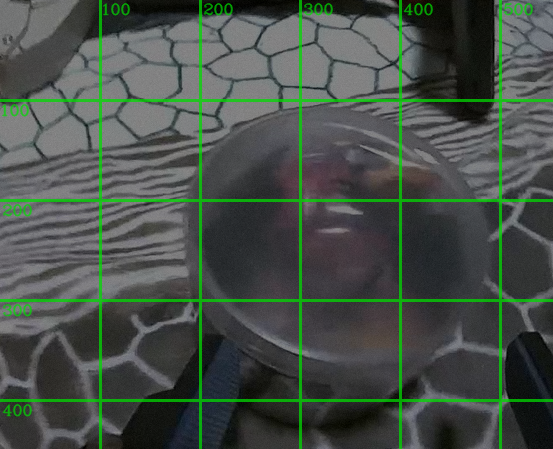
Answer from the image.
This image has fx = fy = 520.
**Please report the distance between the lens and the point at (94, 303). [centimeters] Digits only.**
18.2

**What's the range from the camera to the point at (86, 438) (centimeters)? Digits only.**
15.4

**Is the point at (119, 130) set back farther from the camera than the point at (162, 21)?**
No

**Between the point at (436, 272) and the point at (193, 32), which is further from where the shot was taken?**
point at (193, 32)

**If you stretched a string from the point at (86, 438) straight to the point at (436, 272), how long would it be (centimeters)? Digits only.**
12.4

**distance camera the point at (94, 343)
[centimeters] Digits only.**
17.4

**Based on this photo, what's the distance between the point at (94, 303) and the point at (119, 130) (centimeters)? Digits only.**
8.8

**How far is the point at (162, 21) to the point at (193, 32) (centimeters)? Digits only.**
2.2

